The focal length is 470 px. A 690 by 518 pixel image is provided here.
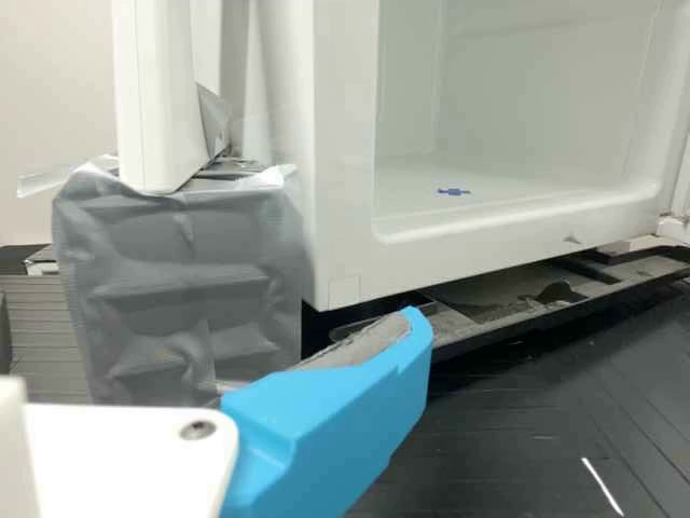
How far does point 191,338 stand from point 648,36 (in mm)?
392

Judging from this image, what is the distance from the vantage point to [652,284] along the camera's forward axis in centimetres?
31.8

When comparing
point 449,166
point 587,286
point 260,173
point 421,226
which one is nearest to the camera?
point 260,173

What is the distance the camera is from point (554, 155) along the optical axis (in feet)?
1.465

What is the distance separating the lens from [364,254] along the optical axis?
239 millimetres

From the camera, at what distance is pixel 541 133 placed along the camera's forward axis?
45.6cm

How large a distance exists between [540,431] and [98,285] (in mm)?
195

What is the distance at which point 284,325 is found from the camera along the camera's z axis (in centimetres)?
21.3

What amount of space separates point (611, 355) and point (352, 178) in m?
0.181

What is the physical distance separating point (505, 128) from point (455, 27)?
0.134 metres

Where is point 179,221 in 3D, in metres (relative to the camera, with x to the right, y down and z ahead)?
(-0.066, -0.014, 0.184)

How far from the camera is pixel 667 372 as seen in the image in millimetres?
254

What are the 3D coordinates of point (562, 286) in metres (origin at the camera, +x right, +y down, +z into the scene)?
(0.136, 0.018, 0.302)

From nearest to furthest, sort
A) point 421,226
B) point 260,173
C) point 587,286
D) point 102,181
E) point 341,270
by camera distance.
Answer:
1. point 102,181
2. point 260,173
3. point 341,270
4. point 421,226
5. point 587,286

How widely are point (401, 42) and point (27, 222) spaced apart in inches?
23.09

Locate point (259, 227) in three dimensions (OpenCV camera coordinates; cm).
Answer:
(-3.7, -1.3, 19.5)

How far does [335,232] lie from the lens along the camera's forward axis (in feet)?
0.745

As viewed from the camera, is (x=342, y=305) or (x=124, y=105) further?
(x=342, y=305)

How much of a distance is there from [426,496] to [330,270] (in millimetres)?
106

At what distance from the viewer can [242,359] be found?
8.34 inches

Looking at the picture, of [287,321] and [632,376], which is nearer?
[287,321]

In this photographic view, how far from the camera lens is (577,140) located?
424 millimetres

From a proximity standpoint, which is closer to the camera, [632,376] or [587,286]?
[632,376]
